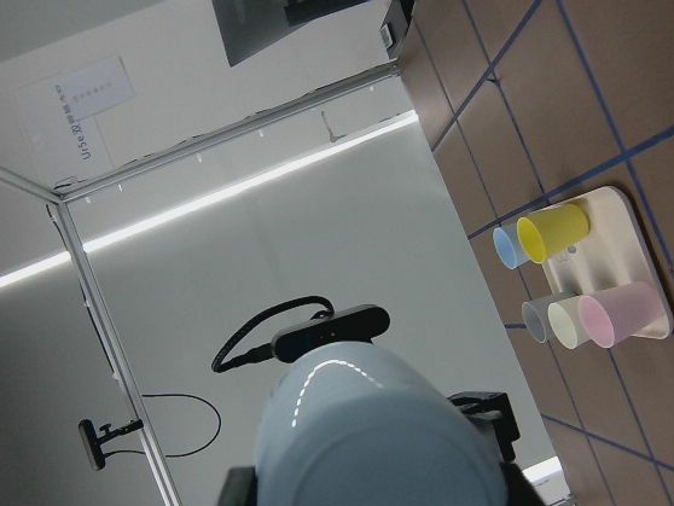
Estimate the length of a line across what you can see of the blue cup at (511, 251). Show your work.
True span ≈ 7.3 cm
Edges: (501, 227), (517, 266)
Span in the image = √((517 − 501)² + (266 − 227)²) = 42 px
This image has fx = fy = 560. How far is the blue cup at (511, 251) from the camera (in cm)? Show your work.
Depth = focal length × true span / span in the image = 560 × 7.3 / 42 = 97.3 cm
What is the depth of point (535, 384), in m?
1.345
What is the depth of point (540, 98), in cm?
83.7
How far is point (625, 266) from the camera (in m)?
0.791
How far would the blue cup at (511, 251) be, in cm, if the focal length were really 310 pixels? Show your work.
Depth = focal length × true span / span in the image = 310 × 7.3 / 42 = 53.9 cm
